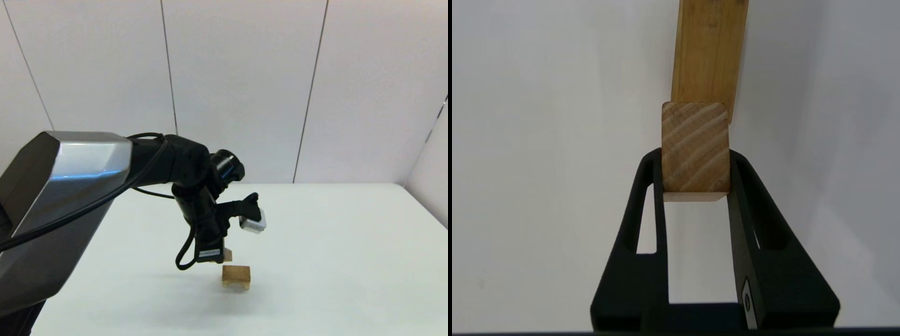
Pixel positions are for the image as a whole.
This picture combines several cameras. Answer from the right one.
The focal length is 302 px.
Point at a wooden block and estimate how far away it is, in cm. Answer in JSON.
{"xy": [696, 149], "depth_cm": 11.2}
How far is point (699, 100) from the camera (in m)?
0.153
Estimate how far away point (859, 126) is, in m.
0.195
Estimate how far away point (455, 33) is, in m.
0.194
